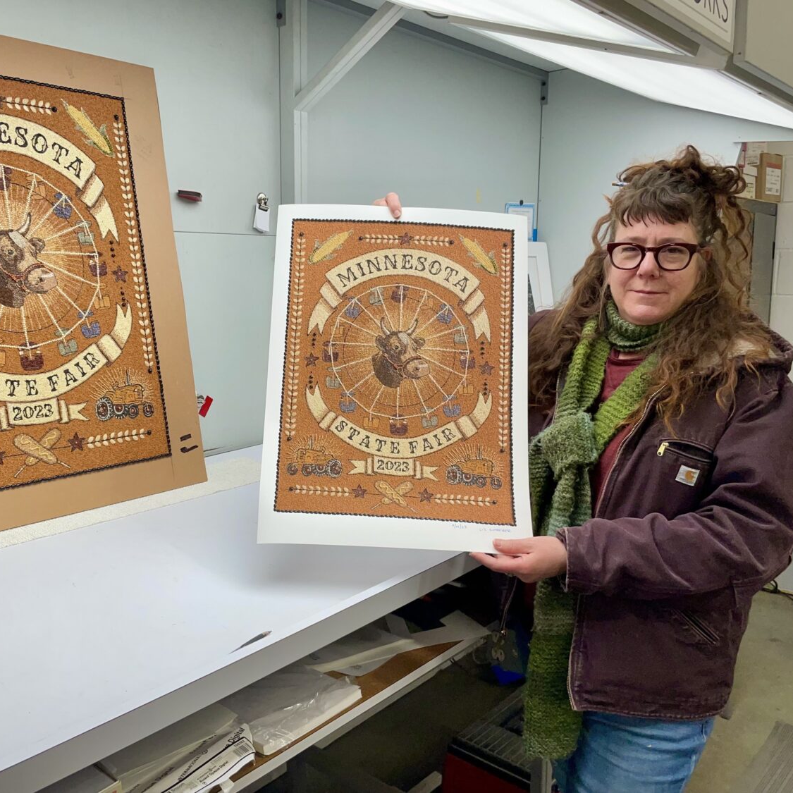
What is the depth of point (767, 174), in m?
2.811
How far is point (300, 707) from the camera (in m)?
1.075
